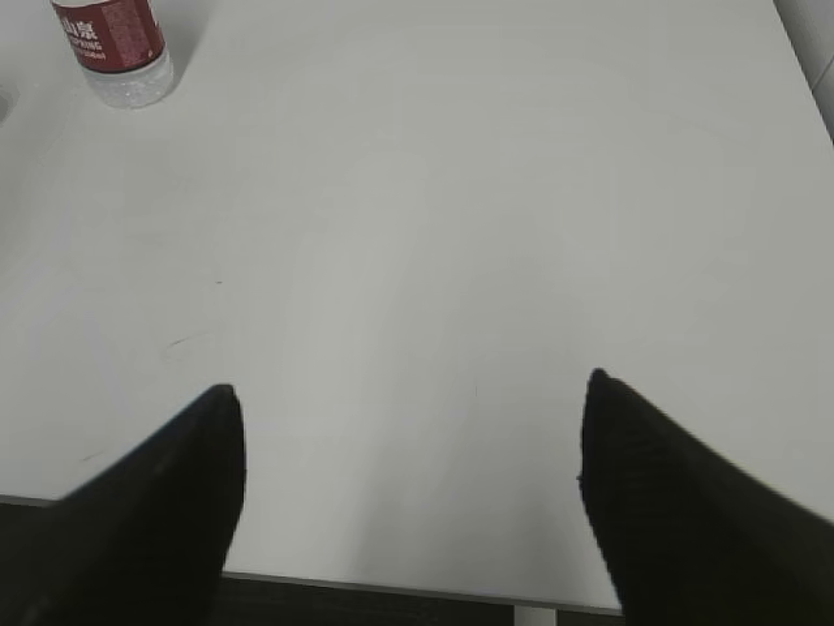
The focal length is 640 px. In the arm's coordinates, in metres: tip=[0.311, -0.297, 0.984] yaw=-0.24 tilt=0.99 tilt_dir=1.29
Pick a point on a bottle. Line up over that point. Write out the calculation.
Bottle: at (114, 35)
Spot straight below the gripper: (384, 583)
Gap right in the image ≈ -0.182 m
Gap up in the image ≈ 0.330 m
Image right, in the arm's axes = (cos(yaw), sin(yaw)) = (cos(-0.24), sin(-0.24)) = (0.971, -0.238)
Image up, in the arm's axes = (-sin(yaw), cos(yaw)) = (0.238, 0.971)
Move = gap right * image right + gap up * image up = -0.182 * (0.971, -0.238) + 0.330 * (0.238, 0.971) = (-0.098, 0.364) m
Target = tip + move = (0.311, -0.297) + (-0.098, 0.364) = (0.213, 0.067) m
Distance to move = sqrt((-0.098)^2 + 0.364^2) = 0.377 m
Lined up before the move (within 0.02 m)? 0.377 >= 0.02, so no
